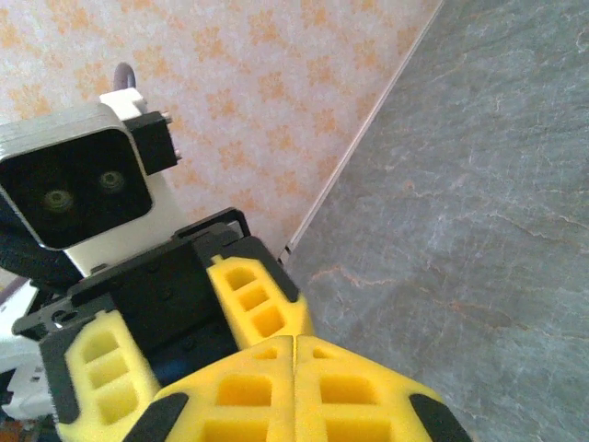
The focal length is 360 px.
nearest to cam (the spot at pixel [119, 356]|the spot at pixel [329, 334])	spot at pixel [119, 356]
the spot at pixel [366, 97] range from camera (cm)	69.9
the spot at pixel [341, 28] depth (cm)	63.4
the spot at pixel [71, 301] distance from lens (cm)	14.0
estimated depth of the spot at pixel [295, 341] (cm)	8.7
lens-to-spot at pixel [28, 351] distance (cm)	27.2
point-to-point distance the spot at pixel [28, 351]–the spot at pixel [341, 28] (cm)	63.5
